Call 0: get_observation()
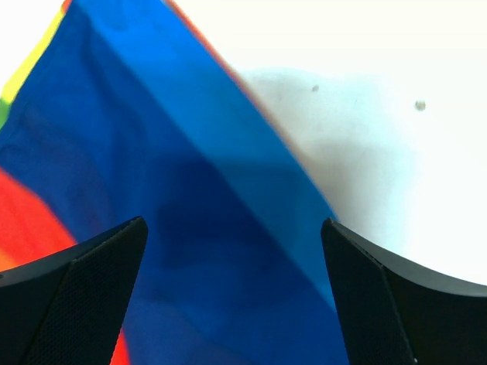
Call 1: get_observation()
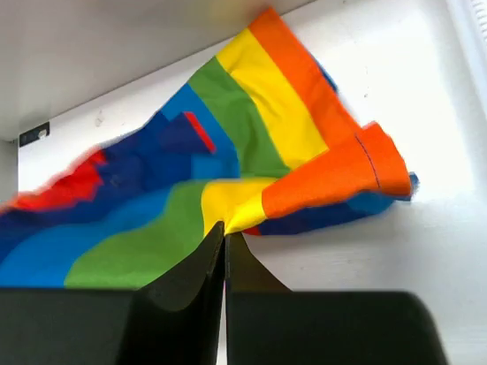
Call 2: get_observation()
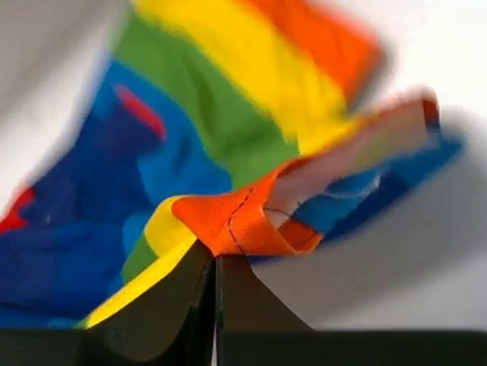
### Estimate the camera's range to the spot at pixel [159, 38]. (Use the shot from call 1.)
22.6 in.

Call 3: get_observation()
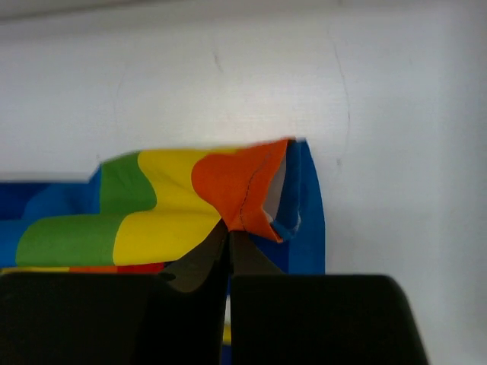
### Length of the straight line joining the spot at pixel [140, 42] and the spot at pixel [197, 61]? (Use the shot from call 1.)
4.0 in.

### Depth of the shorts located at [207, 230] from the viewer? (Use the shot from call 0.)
7.5 in.

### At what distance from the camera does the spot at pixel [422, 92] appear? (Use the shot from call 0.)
6.1 in.

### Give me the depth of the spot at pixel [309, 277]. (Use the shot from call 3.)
1.3 in.

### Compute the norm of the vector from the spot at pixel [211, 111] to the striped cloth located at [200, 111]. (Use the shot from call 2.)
0.5 in.

